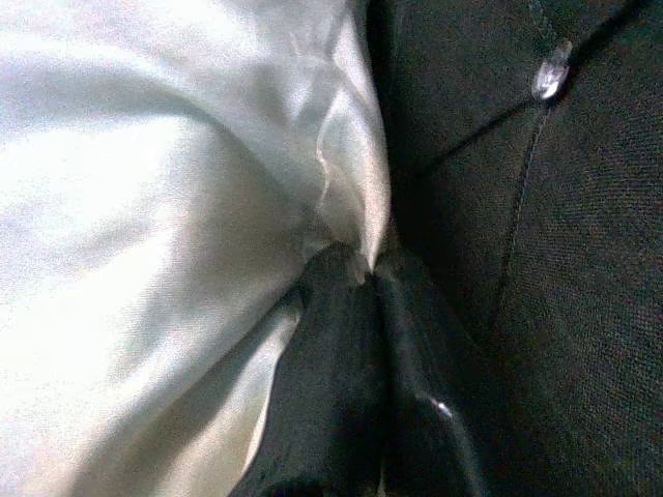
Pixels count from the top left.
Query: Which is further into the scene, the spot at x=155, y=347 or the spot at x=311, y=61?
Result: I'd go with the spot at x=311, y=61.
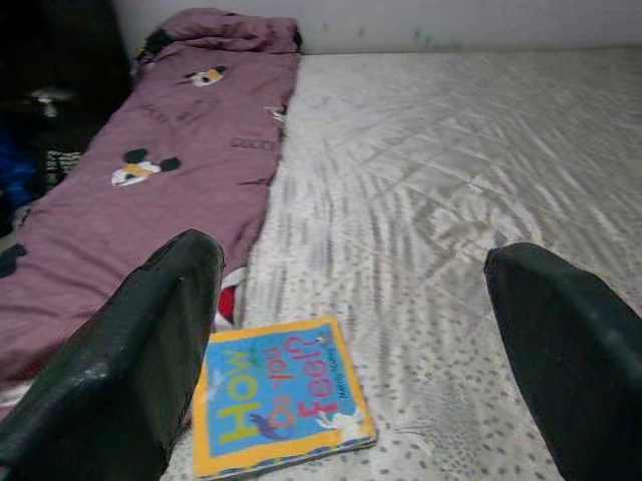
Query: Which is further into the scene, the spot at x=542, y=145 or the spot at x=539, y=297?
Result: I'd go with the spot at x=542, y=145.
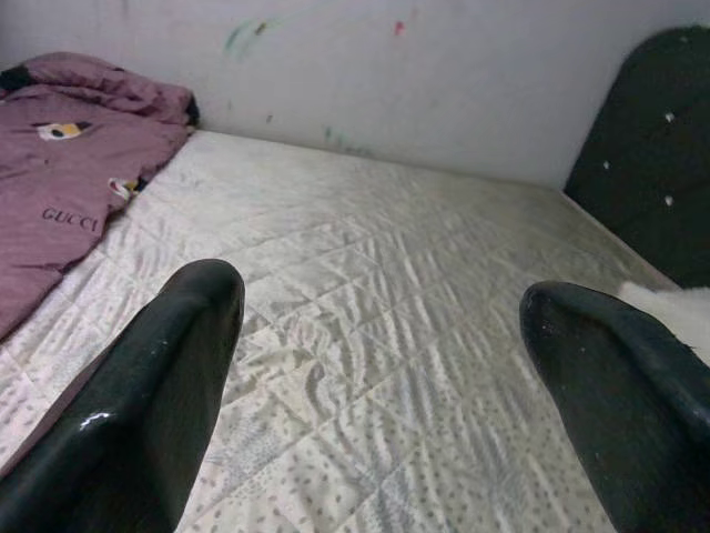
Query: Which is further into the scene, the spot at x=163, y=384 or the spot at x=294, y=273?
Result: I'd go with the spot at x=294, y=273.
